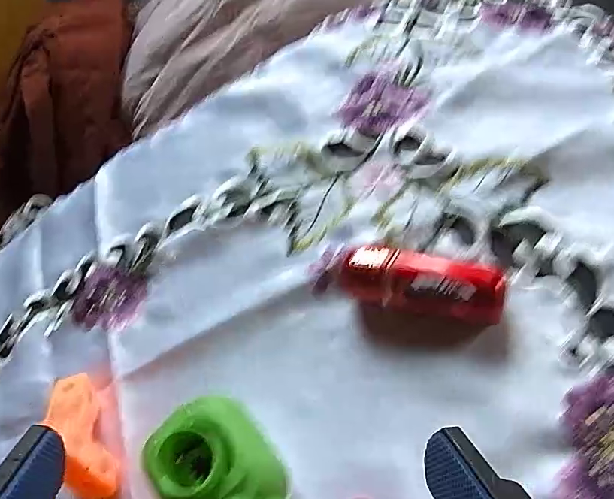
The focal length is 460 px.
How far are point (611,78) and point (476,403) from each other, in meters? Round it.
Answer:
Estimated: 0.23 m.
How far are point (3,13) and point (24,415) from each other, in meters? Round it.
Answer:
Estimated: 0.73 m.
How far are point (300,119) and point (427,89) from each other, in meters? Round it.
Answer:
Estimated: 0.08 m.
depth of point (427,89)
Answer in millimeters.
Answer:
Point (427,89) sits about 276 mm away.
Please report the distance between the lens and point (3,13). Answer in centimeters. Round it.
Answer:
Depth: 60 cm.
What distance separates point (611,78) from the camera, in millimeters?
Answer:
It's roughly 234 mm from the lens.
